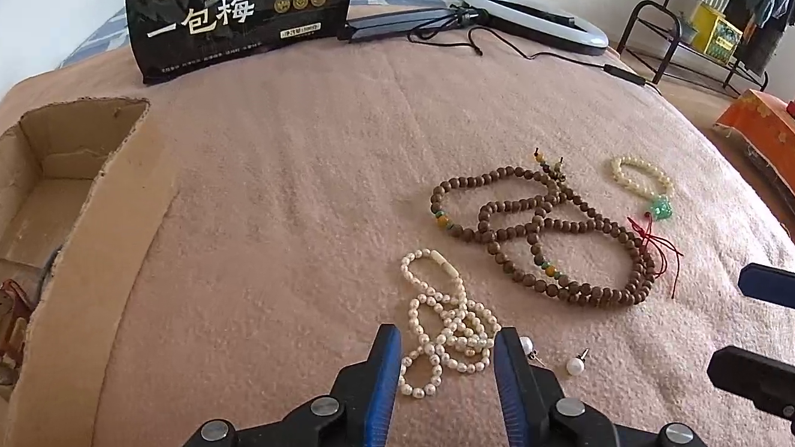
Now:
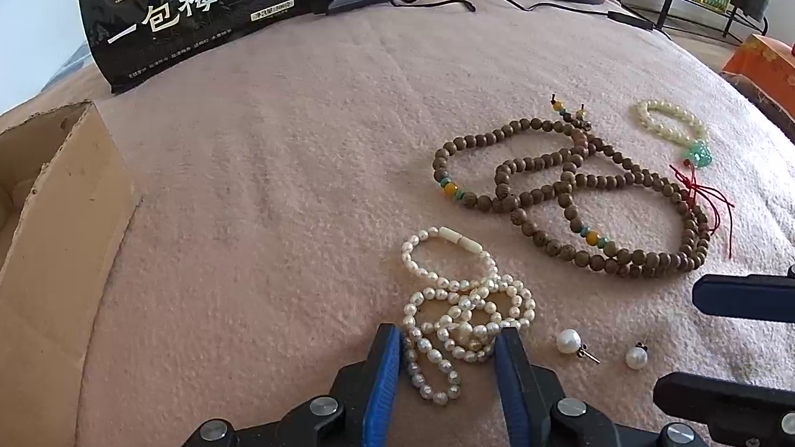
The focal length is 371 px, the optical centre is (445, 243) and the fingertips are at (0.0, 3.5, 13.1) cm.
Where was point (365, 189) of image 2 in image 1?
[374, 212]
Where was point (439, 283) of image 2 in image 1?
[428, 291]
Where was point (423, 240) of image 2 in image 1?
[418, 257]
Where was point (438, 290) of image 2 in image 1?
[429, 297]
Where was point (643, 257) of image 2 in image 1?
[589, 290]
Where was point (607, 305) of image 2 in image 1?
[556, 323]
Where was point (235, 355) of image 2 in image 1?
[262, 330]
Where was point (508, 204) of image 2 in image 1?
[486, 237]
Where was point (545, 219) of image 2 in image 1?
[514, 252]
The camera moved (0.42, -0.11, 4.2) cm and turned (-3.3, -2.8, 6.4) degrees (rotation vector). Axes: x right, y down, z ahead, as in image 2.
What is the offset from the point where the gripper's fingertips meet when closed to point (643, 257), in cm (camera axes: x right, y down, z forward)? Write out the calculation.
Match in image 1: (589, 290)
Lens distortion: too large to triangulate
Estimated depth ≈ 13.8 cm
Right of the camera ≈ 8.2 cm
Down from the camera ≈ 0.6 cm
Offset = (right, down, depth) − fingertips = (8.2, 0.6, 13.8) − (0.0, 3.5, 13.1) = (8.2, -2.9, 0.7) cm
Is that point where the fingertips would close? no
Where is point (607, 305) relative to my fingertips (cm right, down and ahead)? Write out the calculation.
Match in image 1: (556, 323)
Lens distortion: too large to triangulate
Estimated depth ≈ 13.6 cm
Right of the camera ≈ 6.5 cm
Down from the camera ≈ 2.5 cm
Offset = (right, down, depth) − fingertips = (6.5, 2.5, 13.6) − (0.0, 3.5, 13.1) = (6.5, -1.0, 0.5) cm
Is that point where the fingertips would close? no
